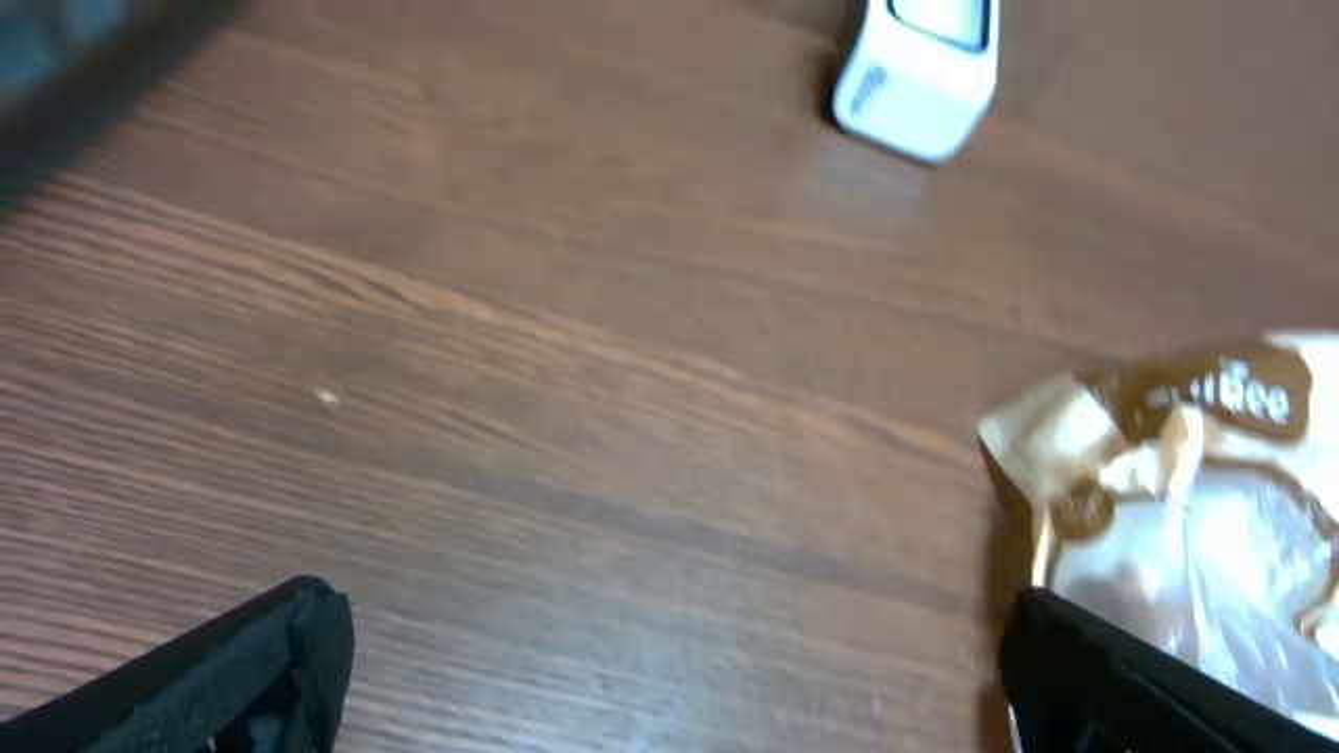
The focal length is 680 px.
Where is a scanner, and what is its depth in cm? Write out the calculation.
Position in the image: (915, 74)
Opposite edges: (855, 41), (992, 93)
Size in the image = sqrt((992 - 855)^2 + (93 - 41)^2) = 147 px
Real size: about 9.0 cm
Depth = focal length * real size / size in the image = 680 * 9.0 / 147 = 41.6 cm
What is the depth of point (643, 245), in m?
0.30
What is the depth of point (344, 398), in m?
0.21
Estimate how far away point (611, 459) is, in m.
0.23
